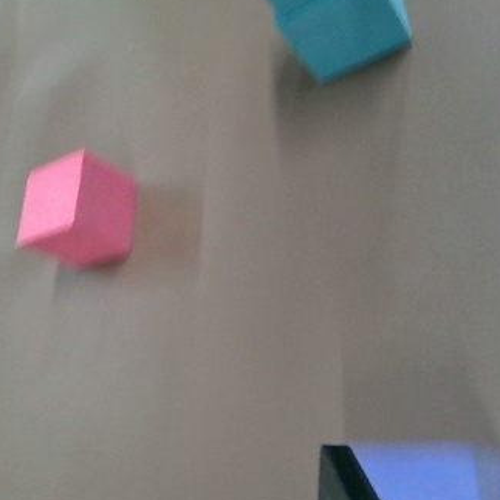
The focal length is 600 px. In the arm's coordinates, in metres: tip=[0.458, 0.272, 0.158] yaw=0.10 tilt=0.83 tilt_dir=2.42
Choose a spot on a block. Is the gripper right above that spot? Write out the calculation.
Block: pixel (79, 205)
Spot straight below the gripper: (373, 485)
Offset right in the image: about -0.151 m
Offset up in the image: about 0.179 m
Image right, in the arm's axes = (cos(yaw), sin(yaw)) = (cos(0.10), sin(0.10)) = (0.995, 0.100)
Image up, in the arm's axes = (-sin(yaw), cos(yaw)) = (-0.100, 0.995)
Move = offset right * image right + offset up * image up = -0.151 * (0.995, 0.100) + 0.179 * (-0.100, 0.995) = (-0.168, 0.163) m
Target = tip + move = (0.458, 0.272) + (-0.168, 0.163) = (0.290, 0.435) m
Length of the move = sqrt((-0.168)^2 + 0.163^2) = 0.234 m
Lined up (within 0.02 m)? 0.234 >= 0.02, so no
